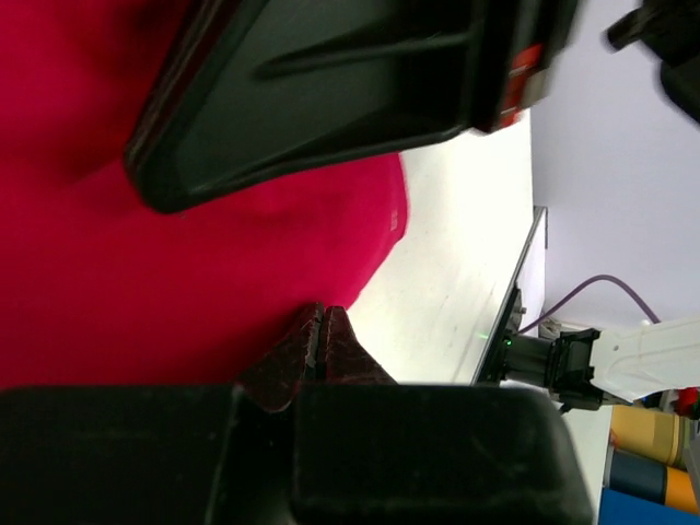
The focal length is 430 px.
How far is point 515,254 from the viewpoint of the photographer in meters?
0.601

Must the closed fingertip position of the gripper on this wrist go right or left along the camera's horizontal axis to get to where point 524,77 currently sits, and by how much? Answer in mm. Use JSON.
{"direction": "right", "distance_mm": 50}

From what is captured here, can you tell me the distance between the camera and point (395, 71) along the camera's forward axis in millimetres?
107

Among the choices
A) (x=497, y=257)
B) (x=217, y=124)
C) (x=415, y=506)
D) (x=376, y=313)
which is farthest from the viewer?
(x=497, y=257)

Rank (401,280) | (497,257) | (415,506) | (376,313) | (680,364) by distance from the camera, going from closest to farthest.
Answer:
1. (415,506)
2. (376,313)
3. (401,280)
4. (680,364)
5. (497,257)

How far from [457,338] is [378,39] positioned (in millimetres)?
370

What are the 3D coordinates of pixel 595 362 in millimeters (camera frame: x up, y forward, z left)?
(-105, 466, -278)

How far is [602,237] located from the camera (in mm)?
715

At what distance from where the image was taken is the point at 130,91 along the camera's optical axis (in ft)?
0.332

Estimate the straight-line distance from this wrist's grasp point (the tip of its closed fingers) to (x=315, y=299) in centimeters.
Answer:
0.7

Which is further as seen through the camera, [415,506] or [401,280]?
[401,280]

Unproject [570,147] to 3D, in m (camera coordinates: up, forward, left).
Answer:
(0.178, 0.633, -0.340)

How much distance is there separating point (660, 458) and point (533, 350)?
2.293m

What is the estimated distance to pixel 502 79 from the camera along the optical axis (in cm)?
10.1

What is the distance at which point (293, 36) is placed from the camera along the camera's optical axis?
8.7 cm

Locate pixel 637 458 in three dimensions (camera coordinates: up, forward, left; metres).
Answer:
(-0.973, 2.151, -1.496)

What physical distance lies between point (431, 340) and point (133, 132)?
319 mm

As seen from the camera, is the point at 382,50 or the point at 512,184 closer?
the point at 382,50

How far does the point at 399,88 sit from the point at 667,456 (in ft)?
9.233

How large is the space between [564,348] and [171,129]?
21.48 inches

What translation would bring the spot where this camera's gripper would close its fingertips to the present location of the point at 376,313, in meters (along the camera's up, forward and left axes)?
(-0.014, 0.132, -0.028)

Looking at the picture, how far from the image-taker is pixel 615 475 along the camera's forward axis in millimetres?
2103

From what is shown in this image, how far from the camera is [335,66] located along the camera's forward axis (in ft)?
0.317

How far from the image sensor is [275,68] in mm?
89

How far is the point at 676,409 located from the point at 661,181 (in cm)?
256.1

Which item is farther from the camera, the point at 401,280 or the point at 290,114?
the point at 401,280

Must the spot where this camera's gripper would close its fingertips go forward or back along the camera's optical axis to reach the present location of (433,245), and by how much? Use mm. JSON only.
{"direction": "forward", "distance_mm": 199}
